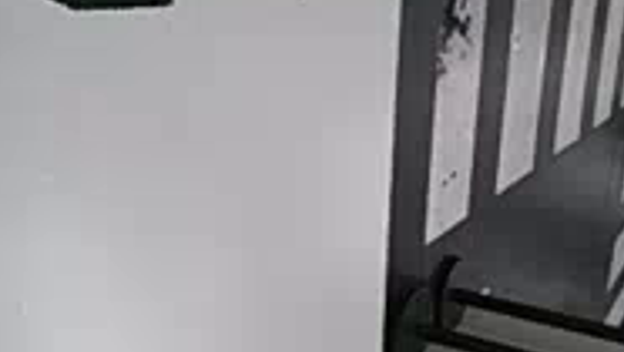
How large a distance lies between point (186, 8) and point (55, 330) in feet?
0.587

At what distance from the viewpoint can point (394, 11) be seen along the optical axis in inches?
23.46

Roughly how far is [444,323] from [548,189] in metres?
1.491

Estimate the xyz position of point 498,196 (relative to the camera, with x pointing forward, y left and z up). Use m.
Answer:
(3.305, -0.869, -0.092)

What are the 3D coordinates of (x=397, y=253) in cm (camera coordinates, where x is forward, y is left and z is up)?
(250.2, -30.1, -26.7)

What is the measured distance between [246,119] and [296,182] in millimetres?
74

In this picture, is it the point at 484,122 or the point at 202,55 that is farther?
the point at 484,122

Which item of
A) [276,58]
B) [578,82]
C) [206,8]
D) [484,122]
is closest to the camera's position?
[206,8]

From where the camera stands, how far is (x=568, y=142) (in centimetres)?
428.1

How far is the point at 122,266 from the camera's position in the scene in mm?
408

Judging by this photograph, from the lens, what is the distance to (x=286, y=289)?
0.538 metres

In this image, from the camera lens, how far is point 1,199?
0.345 m

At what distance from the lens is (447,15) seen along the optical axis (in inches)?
97.43

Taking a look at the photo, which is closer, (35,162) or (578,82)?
(35,162)

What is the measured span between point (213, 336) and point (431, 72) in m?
2.083

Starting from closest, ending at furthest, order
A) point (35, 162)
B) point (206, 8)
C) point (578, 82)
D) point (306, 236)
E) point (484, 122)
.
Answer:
point (35, 162), point (206, 8), point (306, 236), point (484, 122), point (578, 82)

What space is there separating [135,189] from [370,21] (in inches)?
9.80

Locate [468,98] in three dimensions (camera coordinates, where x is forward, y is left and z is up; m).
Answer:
(2.766, -0.604, 0.298)

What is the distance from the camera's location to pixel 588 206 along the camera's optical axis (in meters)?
5.126

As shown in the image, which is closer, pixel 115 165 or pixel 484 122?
pixel 115 165

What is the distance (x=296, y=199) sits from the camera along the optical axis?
0.529 meters

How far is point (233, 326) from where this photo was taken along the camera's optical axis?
0.493 metres

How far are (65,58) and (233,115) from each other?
120 millimetres
